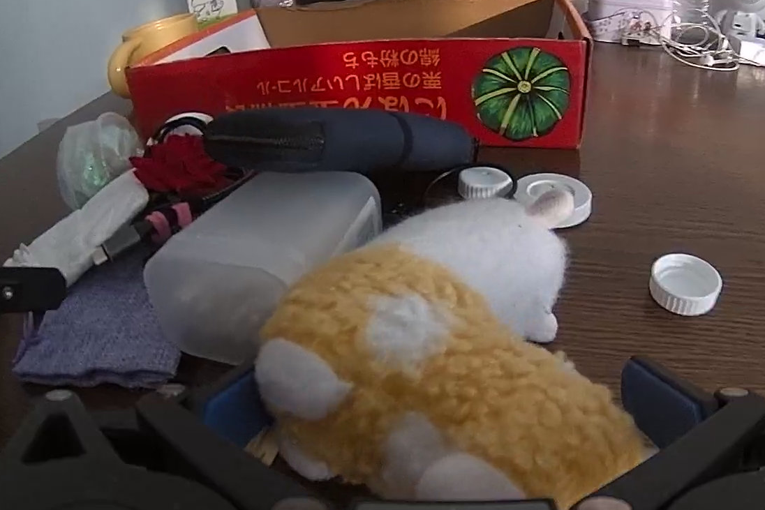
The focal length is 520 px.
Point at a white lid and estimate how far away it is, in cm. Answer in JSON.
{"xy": [478, 181], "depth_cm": 26.7}
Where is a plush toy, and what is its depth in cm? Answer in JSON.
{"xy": [400, 379], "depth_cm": 11.0}
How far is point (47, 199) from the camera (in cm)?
30.8
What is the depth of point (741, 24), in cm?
60.4
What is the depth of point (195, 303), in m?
0.158
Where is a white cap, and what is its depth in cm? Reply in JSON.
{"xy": [683, 282], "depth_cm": 19.6}
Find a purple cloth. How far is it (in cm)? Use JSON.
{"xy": [105, 335], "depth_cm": 17.6}
